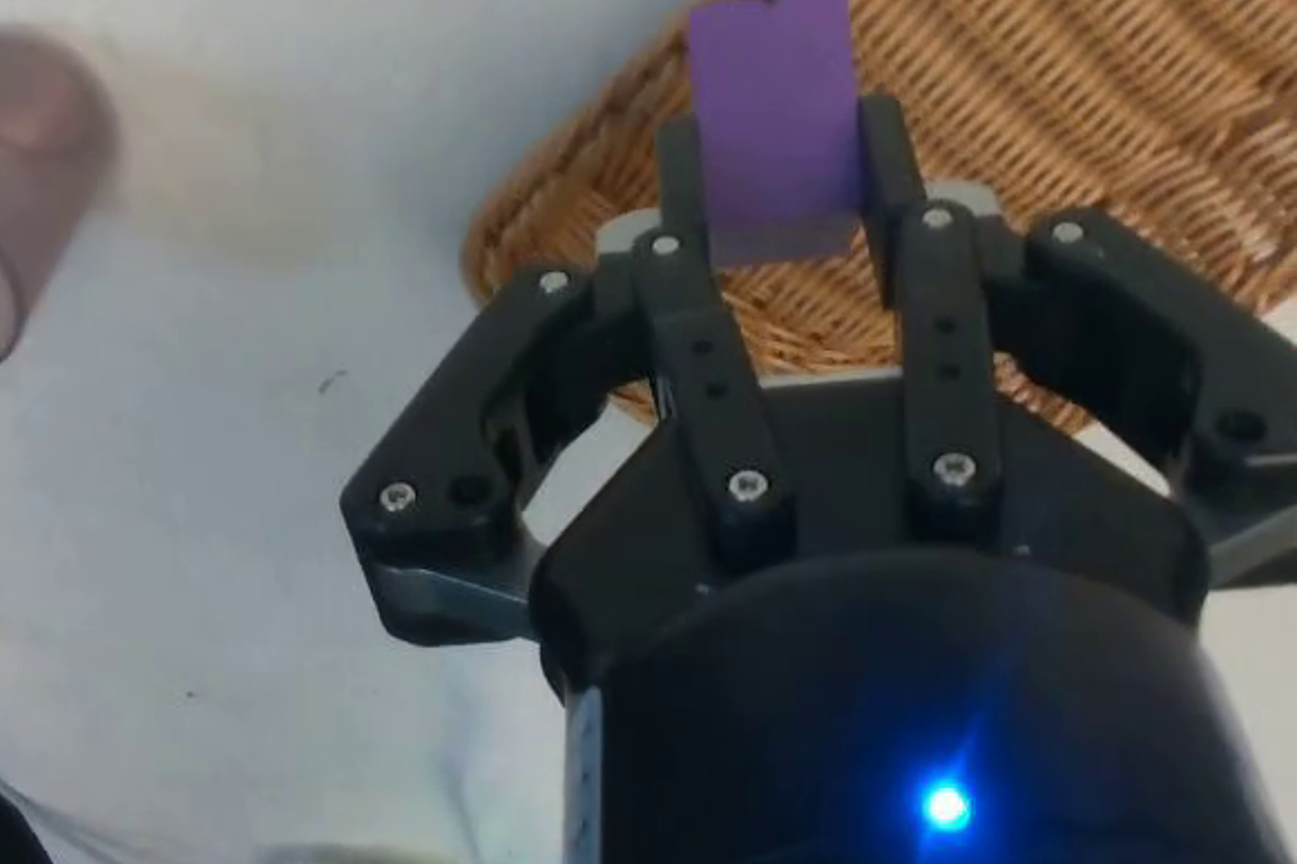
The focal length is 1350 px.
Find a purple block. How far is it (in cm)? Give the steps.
Pixel: (773, 72)
Edges: (702, 134), (855, 117)
Apparent size = sqrt((855 - 702)**2 + (134 - 117)**2) = 154 px
Real size ~ 2.4 cm
Distance = focal length * real size / apparent size = 1350 * 2.4 / 154 = 21.0 cm
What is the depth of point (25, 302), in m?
0.365
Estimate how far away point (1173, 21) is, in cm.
38.9
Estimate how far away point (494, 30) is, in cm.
41.0
